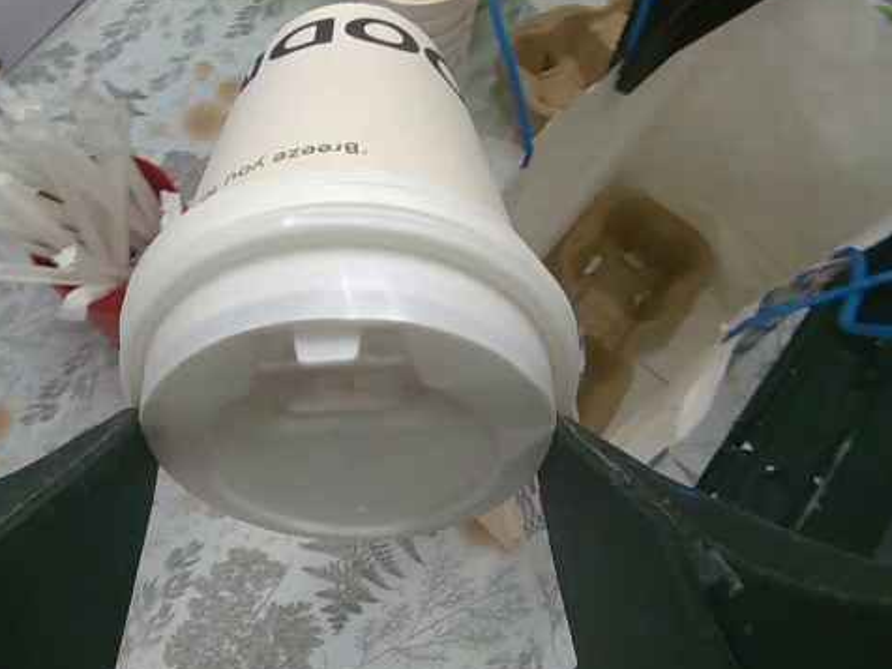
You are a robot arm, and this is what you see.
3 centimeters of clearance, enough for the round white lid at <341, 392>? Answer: No.
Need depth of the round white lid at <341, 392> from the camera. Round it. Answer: About 0.12 meters.
